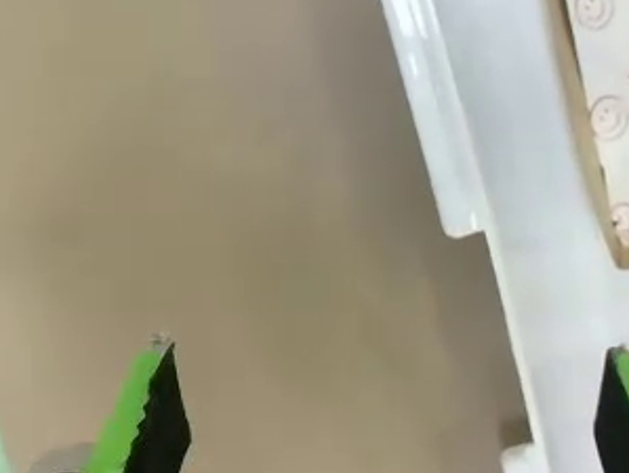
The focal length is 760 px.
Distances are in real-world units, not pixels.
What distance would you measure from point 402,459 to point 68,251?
18.2 centimetres

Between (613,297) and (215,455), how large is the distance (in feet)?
0.649

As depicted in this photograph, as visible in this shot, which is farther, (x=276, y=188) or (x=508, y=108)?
(x=276, y=188)

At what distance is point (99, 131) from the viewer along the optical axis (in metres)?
0.328

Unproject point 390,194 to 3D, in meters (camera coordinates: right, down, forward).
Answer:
(0.031, -0.017, 0.315)

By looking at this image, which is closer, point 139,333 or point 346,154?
point 346,154

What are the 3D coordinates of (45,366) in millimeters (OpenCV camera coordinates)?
(-134, 67, 363)

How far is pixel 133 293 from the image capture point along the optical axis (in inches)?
13.56

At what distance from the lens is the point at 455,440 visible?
1.109 feet

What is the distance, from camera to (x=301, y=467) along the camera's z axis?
0.353 m

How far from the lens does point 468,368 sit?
1.078ft

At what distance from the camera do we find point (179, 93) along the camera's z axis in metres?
0.318

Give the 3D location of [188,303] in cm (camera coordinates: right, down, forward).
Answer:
(-5.7, 3.1, 34.1)

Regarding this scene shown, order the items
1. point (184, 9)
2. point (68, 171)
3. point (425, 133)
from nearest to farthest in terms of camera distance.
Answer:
point (425, 133) → point (184, 9) → point (68, 171)

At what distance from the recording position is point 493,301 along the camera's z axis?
319 mm

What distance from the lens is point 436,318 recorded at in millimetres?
325

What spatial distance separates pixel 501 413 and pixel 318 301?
0.097 m

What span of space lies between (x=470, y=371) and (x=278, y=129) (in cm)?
13.4

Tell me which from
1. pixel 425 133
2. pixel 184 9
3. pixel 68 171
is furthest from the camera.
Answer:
pixel 68 171

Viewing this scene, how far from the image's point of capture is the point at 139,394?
0.125 meters

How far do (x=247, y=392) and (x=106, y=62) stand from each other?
6.35 inches

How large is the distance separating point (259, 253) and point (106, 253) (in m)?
0.073

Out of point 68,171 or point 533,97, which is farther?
point 68,171
